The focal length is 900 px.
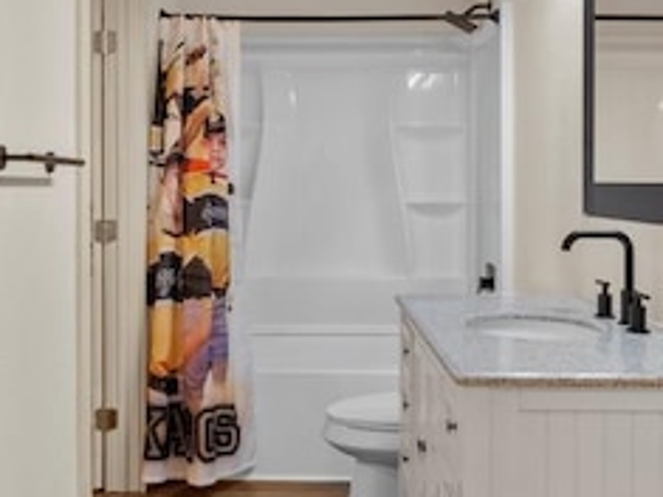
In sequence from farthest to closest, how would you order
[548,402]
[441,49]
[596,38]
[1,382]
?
[441,49] > [596,38] > [1,382] > [548,402]

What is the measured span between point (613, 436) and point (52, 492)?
1405 mm

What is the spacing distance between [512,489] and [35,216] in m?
1.20

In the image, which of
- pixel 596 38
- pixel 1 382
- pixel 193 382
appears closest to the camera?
pixel 1 382

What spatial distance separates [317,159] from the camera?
4296 millimetres

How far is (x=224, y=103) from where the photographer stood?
11.4 ft

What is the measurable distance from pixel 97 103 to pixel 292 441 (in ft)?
5.39

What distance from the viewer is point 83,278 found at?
2.42 m

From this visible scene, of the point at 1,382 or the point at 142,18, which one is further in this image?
the point at 142,18

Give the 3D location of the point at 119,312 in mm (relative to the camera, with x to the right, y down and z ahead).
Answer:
(-777, 226, 3273)

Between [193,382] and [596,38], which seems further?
[193,382]

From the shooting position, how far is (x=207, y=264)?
3.42m

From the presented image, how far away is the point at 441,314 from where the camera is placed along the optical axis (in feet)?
7.21

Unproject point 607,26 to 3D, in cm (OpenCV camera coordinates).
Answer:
(69, -56, 224)

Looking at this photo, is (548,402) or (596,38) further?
(596,38)

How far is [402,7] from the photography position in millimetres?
3925

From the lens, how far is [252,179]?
4.26m

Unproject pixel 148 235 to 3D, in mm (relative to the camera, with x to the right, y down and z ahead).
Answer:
(-707, -54, 3414)

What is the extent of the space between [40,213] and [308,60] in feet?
7.79

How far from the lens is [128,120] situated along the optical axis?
10.6 feet

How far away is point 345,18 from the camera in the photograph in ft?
12.1

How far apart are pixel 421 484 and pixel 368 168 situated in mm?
2386

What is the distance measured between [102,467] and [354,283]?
1.47 meters
